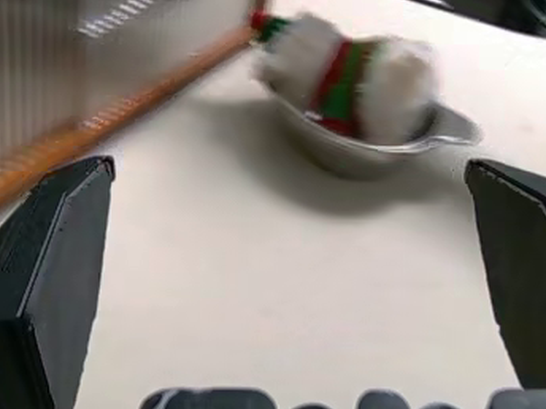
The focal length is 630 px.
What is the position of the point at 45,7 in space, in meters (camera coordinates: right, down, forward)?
(-0.113, -0.098, 0.296)

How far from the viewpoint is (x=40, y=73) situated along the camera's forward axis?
1.023 ft

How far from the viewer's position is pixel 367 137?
401mm

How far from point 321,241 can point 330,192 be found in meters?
0.05

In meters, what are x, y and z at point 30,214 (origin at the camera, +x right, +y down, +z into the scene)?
(-0.032, 0.001, 0.081)

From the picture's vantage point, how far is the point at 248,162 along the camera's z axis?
15.03 inches

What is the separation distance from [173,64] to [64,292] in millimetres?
369

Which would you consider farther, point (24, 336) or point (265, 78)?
point (265, 78)

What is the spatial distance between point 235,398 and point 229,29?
44.9 cm

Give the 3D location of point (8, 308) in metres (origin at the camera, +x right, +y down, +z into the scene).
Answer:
(-0.029, 0.011, 0.068)

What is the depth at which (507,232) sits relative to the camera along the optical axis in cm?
9.9

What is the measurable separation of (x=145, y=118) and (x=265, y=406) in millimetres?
360

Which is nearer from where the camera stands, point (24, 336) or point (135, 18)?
point (24, 336)

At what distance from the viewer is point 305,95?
0.41m

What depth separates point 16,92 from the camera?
30.2 cm

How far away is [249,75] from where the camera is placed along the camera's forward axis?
1.603ft

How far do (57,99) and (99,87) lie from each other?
35mm

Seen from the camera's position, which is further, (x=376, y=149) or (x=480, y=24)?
(x=480, y=24)

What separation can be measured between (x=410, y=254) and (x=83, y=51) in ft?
0.69

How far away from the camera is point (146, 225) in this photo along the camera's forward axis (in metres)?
0.32

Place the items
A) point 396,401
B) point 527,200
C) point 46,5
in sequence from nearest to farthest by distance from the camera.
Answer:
point 396,401 < point 527,200 < point 46,5

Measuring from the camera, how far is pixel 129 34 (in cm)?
36.9

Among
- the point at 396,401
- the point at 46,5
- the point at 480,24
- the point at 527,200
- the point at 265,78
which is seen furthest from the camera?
the point at 480,24
